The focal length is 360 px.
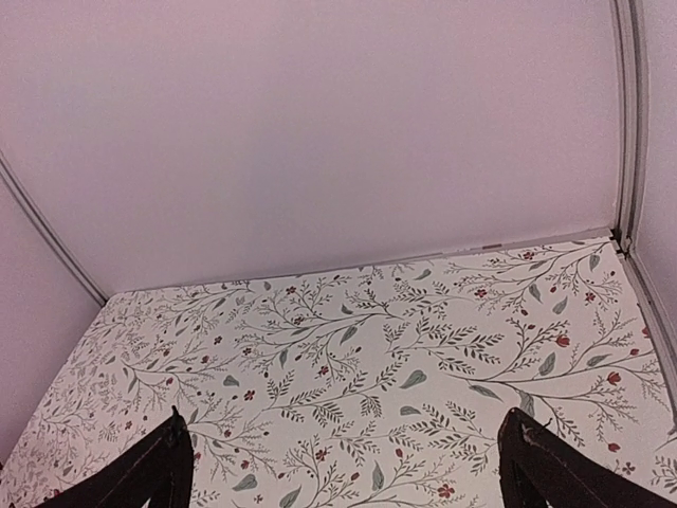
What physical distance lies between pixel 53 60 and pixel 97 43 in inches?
5.09

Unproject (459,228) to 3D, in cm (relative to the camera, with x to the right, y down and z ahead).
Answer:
(17.3, -3.4, 50.2)

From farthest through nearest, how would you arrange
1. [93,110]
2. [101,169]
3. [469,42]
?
[101,169], [93,110], [469,42]

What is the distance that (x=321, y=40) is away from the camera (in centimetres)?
37.2

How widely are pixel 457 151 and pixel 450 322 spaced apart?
0.213 m

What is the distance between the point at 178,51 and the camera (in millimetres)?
406

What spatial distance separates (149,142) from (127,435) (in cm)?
46.9

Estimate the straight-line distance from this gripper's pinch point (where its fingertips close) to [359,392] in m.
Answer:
0.316

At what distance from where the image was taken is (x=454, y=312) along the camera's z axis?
0.428 metres

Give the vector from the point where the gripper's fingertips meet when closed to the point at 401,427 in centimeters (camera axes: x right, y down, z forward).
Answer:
(6.2, 12.8, 24.6)

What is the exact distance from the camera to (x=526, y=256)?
17.63 inches

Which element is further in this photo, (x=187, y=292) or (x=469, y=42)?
(x=187, y=292)

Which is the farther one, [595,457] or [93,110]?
[93,110]

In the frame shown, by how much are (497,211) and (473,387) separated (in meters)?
0.250

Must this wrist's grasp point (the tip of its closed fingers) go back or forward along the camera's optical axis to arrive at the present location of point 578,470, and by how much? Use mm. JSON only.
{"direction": "back", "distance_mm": 38}

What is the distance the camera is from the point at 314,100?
1.394 ft

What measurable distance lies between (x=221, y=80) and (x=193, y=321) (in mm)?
416

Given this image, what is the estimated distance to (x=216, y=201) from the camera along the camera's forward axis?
0.564m

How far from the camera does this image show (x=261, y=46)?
388 mm

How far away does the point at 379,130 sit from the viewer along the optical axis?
0.434m

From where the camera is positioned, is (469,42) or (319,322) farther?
(319,322)

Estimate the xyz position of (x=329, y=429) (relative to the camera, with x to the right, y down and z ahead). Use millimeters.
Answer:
(-12, 195, 365)

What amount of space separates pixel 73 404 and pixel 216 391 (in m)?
0.387

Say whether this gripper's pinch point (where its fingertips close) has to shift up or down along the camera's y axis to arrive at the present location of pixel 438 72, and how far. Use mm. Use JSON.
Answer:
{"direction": "up", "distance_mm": 259}

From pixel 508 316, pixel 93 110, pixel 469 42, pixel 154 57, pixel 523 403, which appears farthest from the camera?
pixel 93 110

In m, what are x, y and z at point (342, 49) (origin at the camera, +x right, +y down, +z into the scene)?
(0.003, -0.235, 0.375)

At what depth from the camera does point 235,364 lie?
493mm
